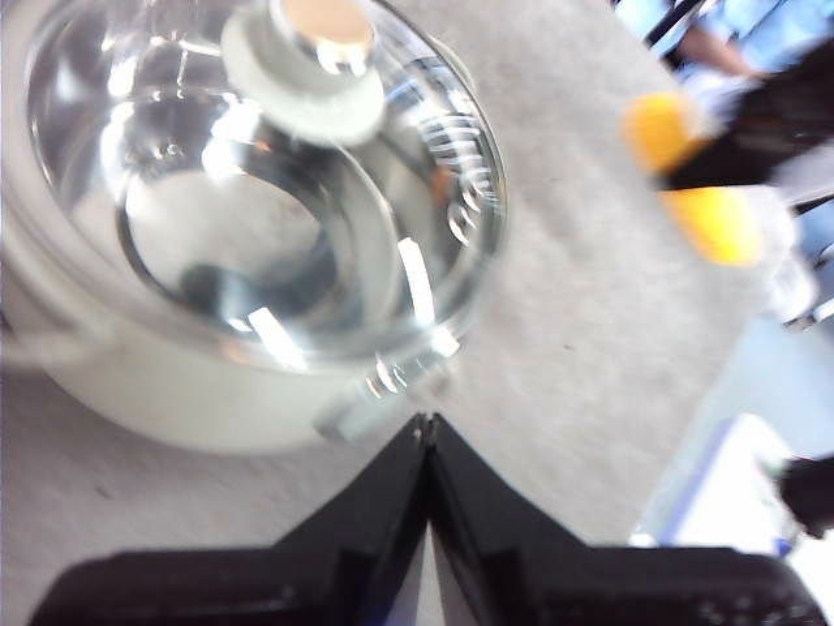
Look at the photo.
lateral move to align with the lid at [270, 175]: left by 9.8 centimeters
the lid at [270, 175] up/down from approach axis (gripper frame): up by 2.3 centimeters
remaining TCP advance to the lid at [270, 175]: 26.5 centimeters
